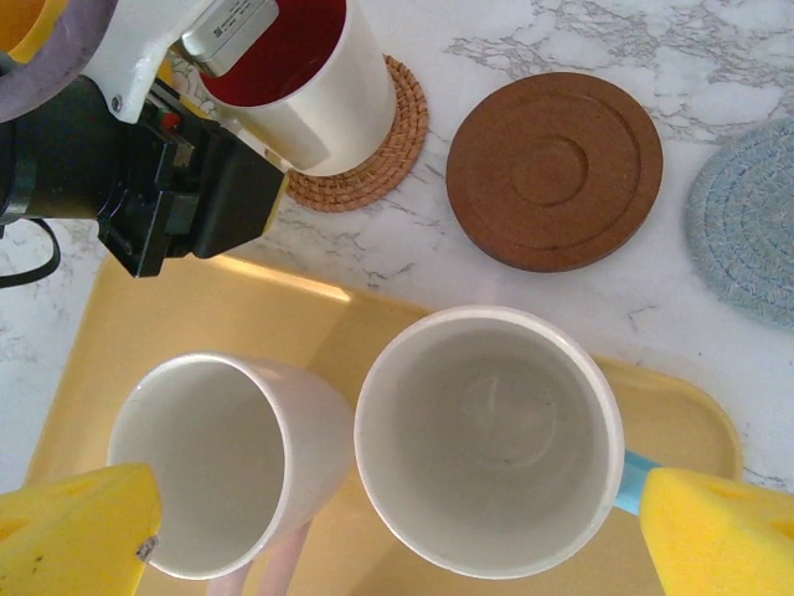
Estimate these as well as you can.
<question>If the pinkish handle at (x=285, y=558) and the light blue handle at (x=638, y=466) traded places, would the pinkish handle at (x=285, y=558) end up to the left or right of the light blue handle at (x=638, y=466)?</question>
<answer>Right.</answer>
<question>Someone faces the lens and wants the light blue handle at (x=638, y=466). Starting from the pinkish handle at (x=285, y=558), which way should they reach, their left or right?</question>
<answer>Left.</answer>
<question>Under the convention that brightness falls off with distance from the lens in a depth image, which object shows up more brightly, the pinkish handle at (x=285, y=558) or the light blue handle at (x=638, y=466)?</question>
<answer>The light blue handle.</answer>
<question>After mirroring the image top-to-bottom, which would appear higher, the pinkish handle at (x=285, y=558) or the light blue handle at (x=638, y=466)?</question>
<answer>The pinkish handle.</answer>
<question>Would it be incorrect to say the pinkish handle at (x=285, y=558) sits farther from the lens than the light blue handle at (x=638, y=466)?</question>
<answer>No.</answer>
